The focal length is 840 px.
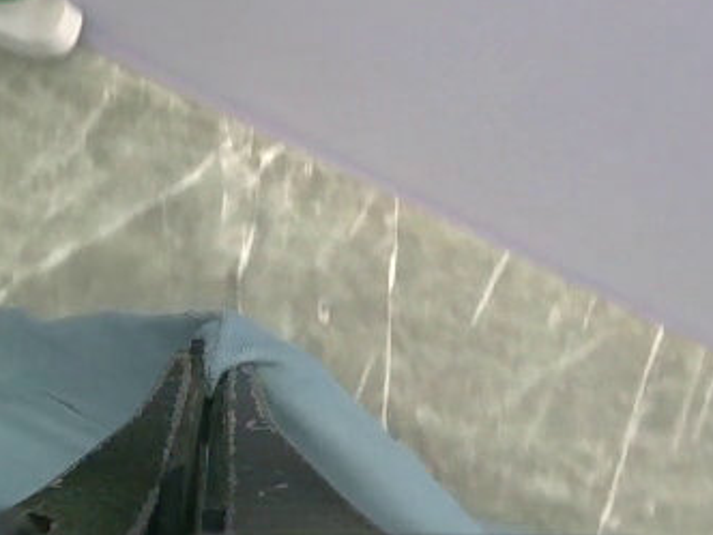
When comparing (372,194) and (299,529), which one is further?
(372,194)

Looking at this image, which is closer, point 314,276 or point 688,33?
point 688,33

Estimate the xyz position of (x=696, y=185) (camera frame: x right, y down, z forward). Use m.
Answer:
(0.187, -0.045, 0.490)

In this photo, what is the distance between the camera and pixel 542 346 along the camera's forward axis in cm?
58.1

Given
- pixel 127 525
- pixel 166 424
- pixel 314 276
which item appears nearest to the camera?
pixel 127 525

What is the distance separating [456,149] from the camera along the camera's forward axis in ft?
1.621

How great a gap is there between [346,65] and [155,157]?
11.6 centimetres

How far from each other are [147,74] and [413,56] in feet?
0.494

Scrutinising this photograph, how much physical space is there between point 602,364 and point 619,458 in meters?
0.064

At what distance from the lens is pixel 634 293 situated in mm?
618

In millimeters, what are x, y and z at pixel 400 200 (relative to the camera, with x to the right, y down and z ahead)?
(27, -42, 545)

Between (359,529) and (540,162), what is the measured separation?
17.01 inches

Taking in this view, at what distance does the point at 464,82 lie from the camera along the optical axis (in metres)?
0.441

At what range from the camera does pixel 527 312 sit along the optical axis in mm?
581

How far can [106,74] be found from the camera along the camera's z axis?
1.489 ft

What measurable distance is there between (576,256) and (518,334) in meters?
0.066

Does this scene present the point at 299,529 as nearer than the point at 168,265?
Yes

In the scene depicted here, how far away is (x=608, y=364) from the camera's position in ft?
2.004

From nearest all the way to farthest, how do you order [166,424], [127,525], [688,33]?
[127,525] → [166,424] → [688,33]

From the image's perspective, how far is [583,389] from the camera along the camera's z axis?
59.1 centimetres

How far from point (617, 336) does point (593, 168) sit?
6.91 inches

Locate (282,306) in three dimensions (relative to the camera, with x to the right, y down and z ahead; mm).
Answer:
(-43, 22, 479)

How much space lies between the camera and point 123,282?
1.413 feet
